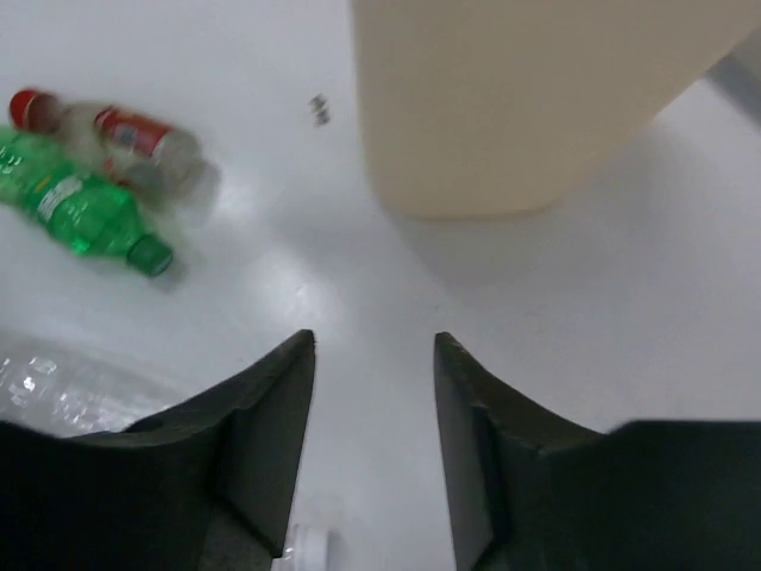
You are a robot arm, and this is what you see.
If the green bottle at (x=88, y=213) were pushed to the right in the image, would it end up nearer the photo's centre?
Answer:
yes
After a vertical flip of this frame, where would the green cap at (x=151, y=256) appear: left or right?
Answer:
left
